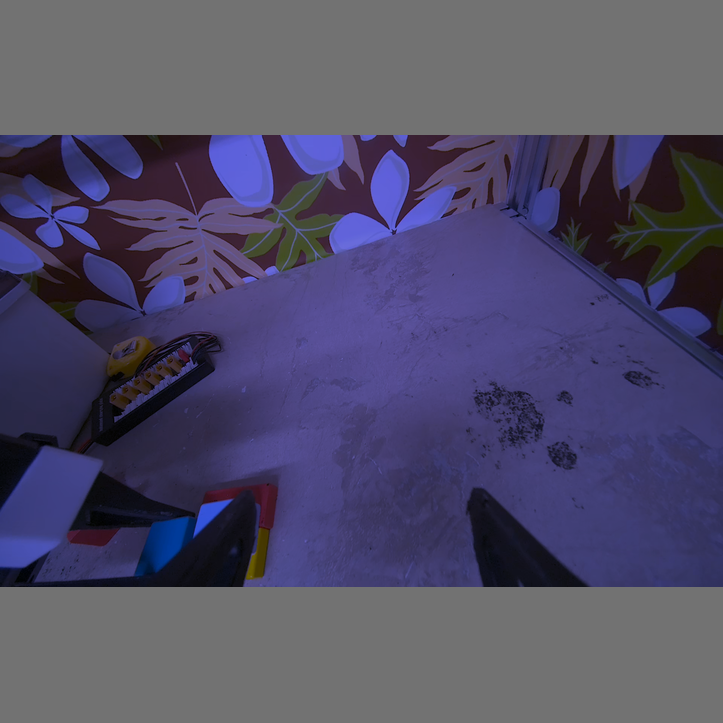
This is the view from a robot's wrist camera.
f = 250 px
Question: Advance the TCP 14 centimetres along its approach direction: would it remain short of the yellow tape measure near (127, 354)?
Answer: yep

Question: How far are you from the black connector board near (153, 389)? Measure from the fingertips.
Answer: 34.5 centimetres

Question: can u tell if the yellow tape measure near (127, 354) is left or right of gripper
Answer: left

